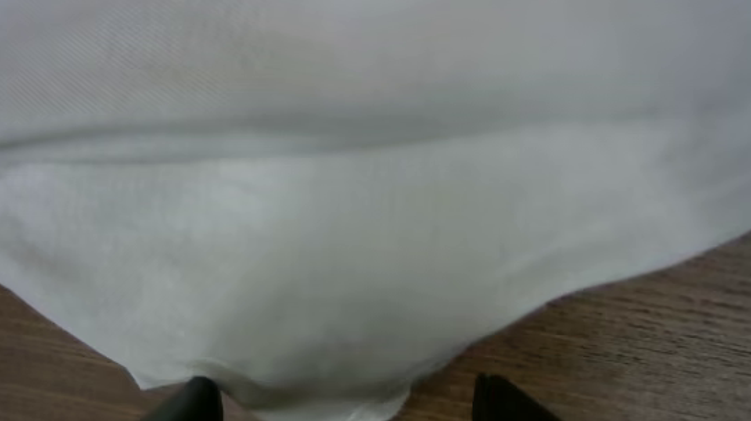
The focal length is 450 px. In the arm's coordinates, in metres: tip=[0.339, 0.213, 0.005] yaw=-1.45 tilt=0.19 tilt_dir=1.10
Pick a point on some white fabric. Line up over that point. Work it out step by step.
White fabric: at (283, 176)
Where the gripper would land: (369, 343)
Offset right in the image ~ -0.021 m
Offset up in the image ~ 0.042 m
Image right, in the arm's axes = (cos(yaw), sin(yaw)) = (cos(-1.45), sin(-1.45)) = (0.121, -0.993)
Image up, in the arm's axes = (-sin(yaw), cos(yaw)) = (0.993, 0.121)
Move = offset right * image right + offset up * image up = -0.021 * (0.121, -0.993) + 0.042 * (0.993, 0.121) = (0.039, 0.026) m
New position = tip + move = (0.339, 0.213) + (0.039, 0.026) = (0.378, 0.239) m
Distance to move = sqrt(0.039**2 + 0.026**2) = 0.047 m
Lined up to begin with (within 0.02 m)? 0.047 >= 0.02, so no
